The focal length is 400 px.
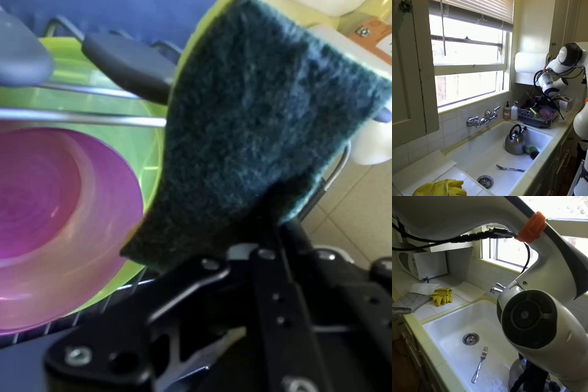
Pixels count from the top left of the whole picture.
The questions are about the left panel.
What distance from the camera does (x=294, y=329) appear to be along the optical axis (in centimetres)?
8.6

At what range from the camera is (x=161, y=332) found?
0.318 feet

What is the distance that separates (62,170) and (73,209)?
0.030 m

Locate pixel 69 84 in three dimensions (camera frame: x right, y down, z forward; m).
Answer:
(-0.060, -0.053, 0.189)

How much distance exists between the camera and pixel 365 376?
3.21 inches

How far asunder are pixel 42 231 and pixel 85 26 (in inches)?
5.13

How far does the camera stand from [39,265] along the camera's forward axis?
0.263m

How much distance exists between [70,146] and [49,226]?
5.7cm

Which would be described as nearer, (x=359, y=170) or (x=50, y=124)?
(x=50, y=124)

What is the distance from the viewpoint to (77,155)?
0.244 m

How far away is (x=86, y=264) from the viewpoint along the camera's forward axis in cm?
26.5

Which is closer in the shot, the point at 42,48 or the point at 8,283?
the point at 42,48

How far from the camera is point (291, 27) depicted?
112 mm

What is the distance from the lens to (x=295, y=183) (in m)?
0.144

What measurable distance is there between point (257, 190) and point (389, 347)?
7.6 centimetres

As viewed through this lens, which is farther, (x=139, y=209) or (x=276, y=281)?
(x=139, y=209)

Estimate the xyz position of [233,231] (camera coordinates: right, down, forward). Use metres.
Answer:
(0.015, 0.014, 0.161)
